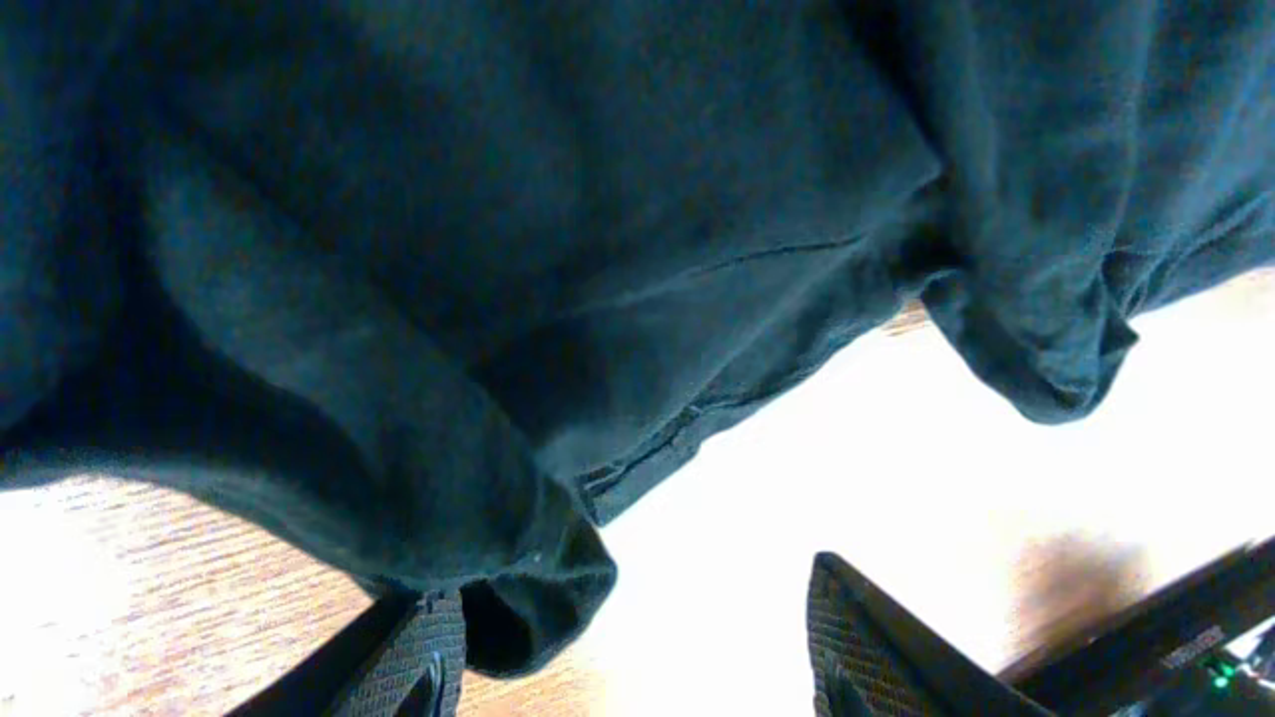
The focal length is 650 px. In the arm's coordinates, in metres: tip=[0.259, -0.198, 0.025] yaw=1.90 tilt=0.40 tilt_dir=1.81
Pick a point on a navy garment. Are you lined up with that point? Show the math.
Navy garment: pixel (435, 247)
Going straight down, the gripper lands at: (557, 446)
Error right in the image ≈ -0.019 m
Error up in the image ≈ 0.046 m
Image right, in the arm's axes = (cos(yaw), sin(yaw)) = (cos(1.90), sin(1.90)) = (-0.323, 0.946)
Image up, in the arm's axes = (-sin(yaw), cos(yaw)) = (-0.946, -0.323)
Move = error right · image right + error up · image up = -0.019 · (-0.323, 0.946) + 0.046 · (-0.946, -0.323) = (-0.037, -0.033) m
Goal = tip + move = (0.259, -0.198) + (-0.037, -0.033) = (0.222, -0.231) m
Distance to move = √((-0.037)² + (-0.033)²) = 0.050 m
Lined up (within 0.02 m)? 0.050 ≥ 0.02, so no
